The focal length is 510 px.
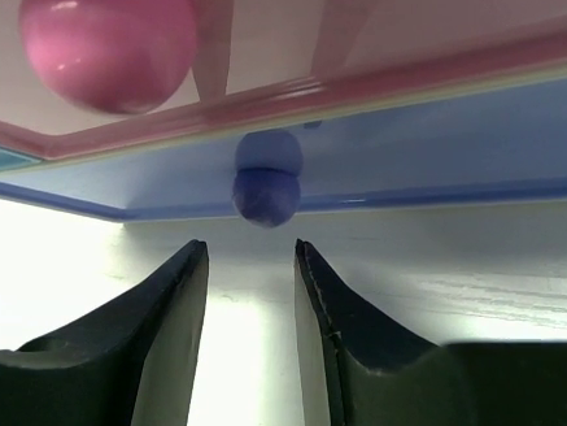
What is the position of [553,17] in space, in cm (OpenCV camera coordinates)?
(3.5, -2.5, 6.5)

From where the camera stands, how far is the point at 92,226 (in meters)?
0.255

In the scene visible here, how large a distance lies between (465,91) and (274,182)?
0.069m

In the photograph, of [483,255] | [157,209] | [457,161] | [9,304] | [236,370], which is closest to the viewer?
[457,161]

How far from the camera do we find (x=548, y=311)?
5.22 inches

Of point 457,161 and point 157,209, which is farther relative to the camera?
point 157,209

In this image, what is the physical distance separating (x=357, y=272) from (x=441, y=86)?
9.7 cm

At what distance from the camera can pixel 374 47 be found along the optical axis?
75 millimetres

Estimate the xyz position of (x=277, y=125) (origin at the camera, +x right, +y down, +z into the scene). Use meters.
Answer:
(-0.001, -0.016, 0.095)

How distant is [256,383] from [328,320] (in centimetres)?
9.9

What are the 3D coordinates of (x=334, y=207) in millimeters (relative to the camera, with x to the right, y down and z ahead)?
(16, -2, 168)

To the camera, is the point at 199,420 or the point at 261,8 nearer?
the point at 261,8

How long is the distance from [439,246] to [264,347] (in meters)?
0.071

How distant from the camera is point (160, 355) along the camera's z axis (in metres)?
0.089

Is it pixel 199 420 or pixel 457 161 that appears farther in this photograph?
pixel 199 420

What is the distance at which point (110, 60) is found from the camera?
0.195ft

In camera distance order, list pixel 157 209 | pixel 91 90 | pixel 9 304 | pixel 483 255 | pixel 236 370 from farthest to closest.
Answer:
pixel 9 304 > pixel 157 209 > pixel 236 370 > pixel 483 255 > pixel 91 90

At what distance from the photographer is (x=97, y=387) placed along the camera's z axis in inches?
2.28

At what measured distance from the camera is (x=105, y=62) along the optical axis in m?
0.059

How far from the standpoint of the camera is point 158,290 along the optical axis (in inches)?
4.16

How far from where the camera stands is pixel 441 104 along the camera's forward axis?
9.3 cm

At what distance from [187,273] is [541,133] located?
81 millimetres

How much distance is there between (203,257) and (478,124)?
0.080 meters
